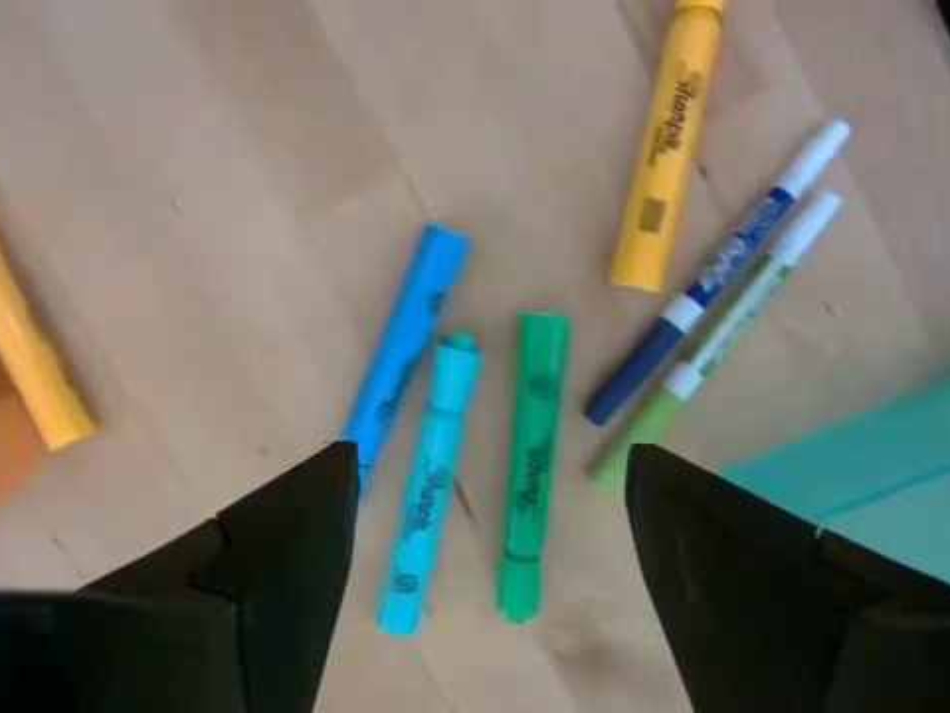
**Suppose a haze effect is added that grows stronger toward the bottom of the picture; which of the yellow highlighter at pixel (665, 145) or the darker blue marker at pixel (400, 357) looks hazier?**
The darker blue marker.

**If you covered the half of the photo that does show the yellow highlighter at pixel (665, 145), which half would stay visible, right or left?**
Left.

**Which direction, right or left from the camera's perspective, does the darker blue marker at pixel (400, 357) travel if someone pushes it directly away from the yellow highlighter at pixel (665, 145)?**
Left.

